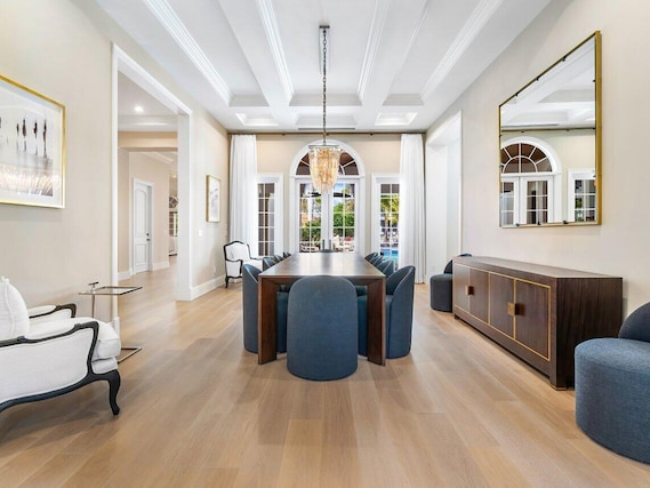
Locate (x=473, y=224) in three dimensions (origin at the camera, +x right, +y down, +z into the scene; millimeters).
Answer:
(2074, -272, 4815)

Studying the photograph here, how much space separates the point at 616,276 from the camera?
92.1 inches

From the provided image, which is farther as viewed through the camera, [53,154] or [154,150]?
[154,150]

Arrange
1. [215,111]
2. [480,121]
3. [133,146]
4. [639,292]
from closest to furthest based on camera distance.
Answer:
[639,292]
[480,121]
[215,111]
[133,146]

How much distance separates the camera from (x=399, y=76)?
5.04m

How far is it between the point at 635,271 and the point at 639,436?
3.53ft

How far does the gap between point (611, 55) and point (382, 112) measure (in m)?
3.97

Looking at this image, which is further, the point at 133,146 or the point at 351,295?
the point at 133,146

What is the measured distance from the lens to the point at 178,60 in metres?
4.17

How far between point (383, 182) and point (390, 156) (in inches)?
22.0

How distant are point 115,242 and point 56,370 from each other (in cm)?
194

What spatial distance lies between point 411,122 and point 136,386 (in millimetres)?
6078

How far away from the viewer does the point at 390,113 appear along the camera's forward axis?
20.9 feet

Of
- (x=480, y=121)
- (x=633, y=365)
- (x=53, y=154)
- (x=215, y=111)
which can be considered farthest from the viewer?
(x=215, y=111)

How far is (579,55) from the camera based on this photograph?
2.68 m

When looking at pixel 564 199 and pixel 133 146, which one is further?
pixel 133 146

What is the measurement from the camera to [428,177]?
6935 millimetres

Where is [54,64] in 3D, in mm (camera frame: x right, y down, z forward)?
(-2070, -1372, 2664)

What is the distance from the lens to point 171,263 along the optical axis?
11371 millimetres

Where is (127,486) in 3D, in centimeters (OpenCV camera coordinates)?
(-82, 101, 145)

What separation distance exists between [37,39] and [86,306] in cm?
209

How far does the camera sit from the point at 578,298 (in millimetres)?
2300

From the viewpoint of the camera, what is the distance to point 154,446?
1.72m
